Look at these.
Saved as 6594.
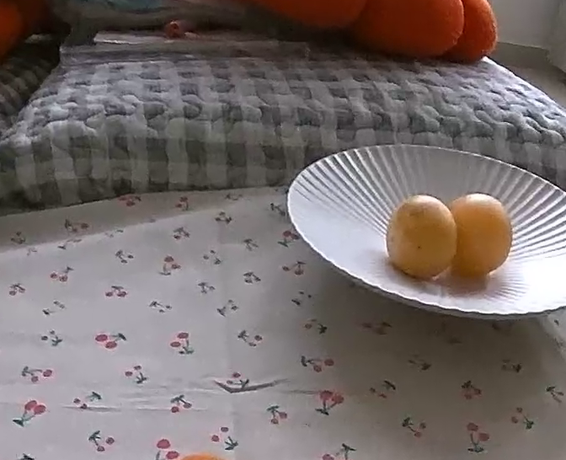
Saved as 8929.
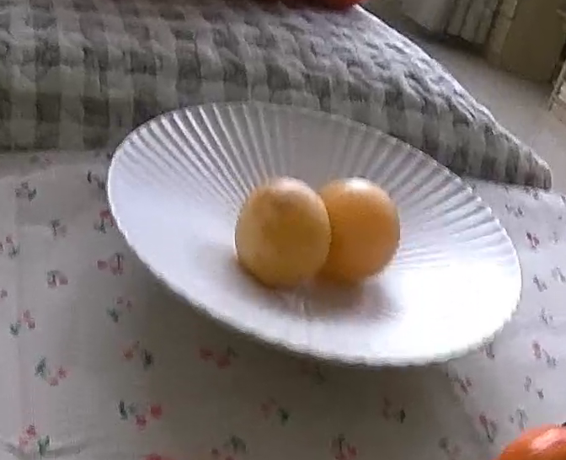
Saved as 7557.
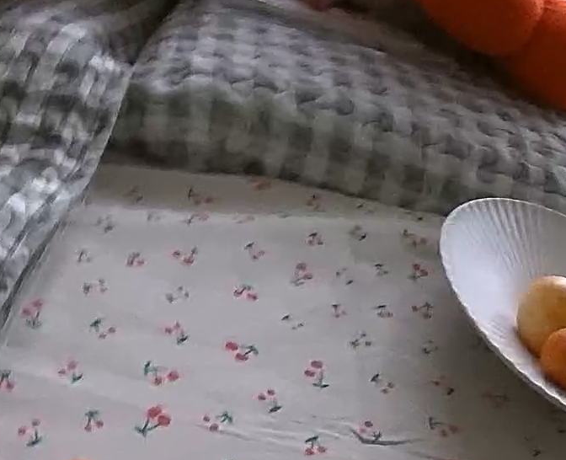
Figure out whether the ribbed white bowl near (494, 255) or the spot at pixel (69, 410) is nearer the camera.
the spot at pixel (69, 410)
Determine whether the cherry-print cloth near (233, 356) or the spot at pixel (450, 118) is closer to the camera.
the cherry-print cloth near (233, 356)
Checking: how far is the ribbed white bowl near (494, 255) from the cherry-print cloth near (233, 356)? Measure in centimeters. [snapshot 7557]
20.2 centimetres
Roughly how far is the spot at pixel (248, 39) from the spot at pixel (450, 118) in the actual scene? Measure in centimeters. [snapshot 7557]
17.4 centimetres
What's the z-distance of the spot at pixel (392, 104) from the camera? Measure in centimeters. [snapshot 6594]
52.4 centimetres
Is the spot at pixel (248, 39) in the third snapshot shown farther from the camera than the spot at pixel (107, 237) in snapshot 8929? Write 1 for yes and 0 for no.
1
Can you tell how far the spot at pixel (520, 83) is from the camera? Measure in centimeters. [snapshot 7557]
58.0 centimetres
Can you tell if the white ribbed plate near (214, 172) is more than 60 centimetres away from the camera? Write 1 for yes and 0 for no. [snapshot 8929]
0
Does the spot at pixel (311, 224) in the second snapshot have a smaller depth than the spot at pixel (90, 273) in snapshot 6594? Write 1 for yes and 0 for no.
1
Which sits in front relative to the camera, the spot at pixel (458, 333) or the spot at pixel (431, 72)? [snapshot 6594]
the spot at pixel (458, 333)
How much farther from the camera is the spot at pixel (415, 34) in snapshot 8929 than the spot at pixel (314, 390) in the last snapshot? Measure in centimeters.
202.7 centimetres
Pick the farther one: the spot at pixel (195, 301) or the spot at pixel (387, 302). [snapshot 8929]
the spot at pixel (387, 302)
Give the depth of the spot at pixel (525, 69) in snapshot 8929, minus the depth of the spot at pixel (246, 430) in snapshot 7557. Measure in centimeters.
210.3 centimetres
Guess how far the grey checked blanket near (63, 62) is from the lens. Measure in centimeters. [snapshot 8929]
36.5 centimetres
